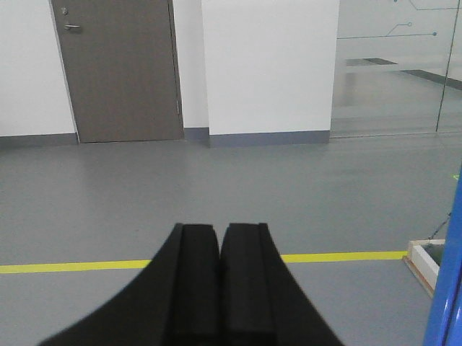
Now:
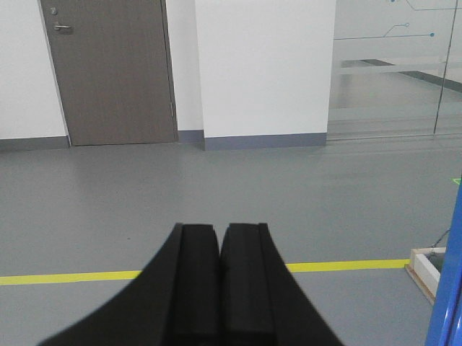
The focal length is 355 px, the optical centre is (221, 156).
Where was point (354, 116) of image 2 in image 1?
[357, 114]
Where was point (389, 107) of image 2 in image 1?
[392, 106]
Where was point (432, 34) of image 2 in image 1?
[434, 34]
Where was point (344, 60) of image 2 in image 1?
[347, 59]
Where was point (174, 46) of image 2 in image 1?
[180, 45]
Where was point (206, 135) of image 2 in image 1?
[211, 133]
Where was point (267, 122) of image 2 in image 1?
[271, 120]
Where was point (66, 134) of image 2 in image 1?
[75, 131]
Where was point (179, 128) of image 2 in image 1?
[185, 126]
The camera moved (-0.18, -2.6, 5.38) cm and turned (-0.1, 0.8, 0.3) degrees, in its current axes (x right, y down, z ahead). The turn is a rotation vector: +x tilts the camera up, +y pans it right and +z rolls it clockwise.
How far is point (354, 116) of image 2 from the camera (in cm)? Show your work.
Match in image 1: (357, 114)
Lens distortion: small
Without the rotation = (357, 114) rotated by (0.1, -0.8, -0.3) degrees = (351, 113)
Shift in x = 351 - 354 = -3 px, too small to triangulate
Depth ≈ 273.2 cm
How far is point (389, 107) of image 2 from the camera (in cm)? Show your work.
Match in image 1: (392, 106)
Lens distortion: small
Without the rotation = (392, 106) rotated by (0.1, -0.8, -0.3) degrees = (386, 105)
Shift in x = 386 - 389 = -3 px, too small to triangulate
Depth ≈ 272.0 cm
